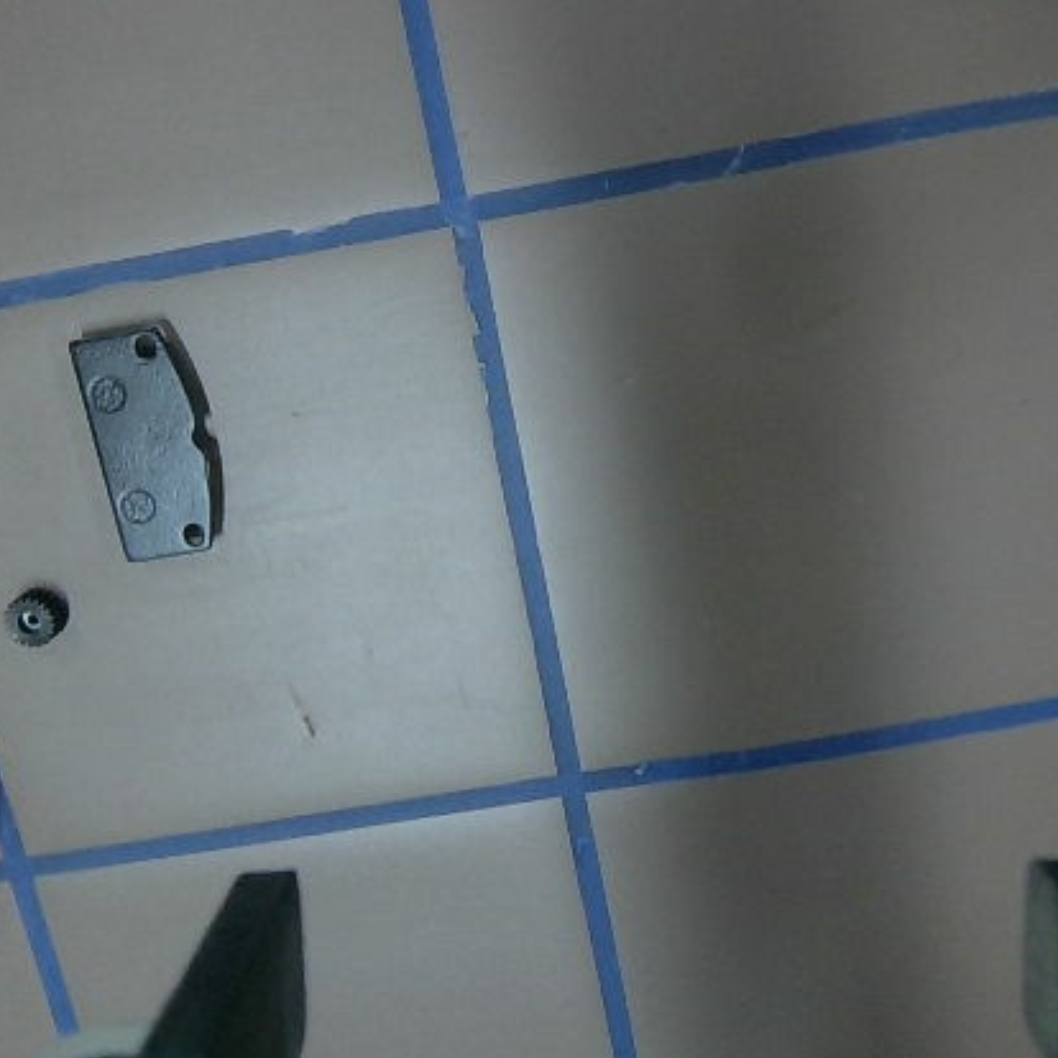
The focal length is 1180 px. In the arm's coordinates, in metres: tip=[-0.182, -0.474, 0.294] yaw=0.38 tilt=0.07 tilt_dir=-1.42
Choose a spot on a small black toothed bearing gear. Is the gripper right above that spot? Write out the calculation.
Small black toothed bearing gear: pixel (37, 614)
Where the gripper would land: (613, 474)
Gap right in the image ≈ -0.228 m
Gap up in the image ≈ -0.052 m
Image right, in the arm's axes = (cos(yaw), sin(yaw)) = (cos(0.38), sin(0.38)) = (0.929, 0.371)
Image up, in the arm's axes = (-sin(yaw), cos(yaw)) = (-0.371, 0.929)
Move = gap right × image right + gap up × image up = -0.228 × (0.929, 0.371) + (-0.052) × (-0.371, 0.929) = (-0.193, -0.133) m
Target = tip + move = (-0.182, -0.474) + (-0.193, -0.133) = (-0.375, -0.607) m
Length of the move = √((-0.193)² + (-0.133)²) = 0.234 m
Lined up (within 0.02 m)? 0.234 ≥ 0.02, so no
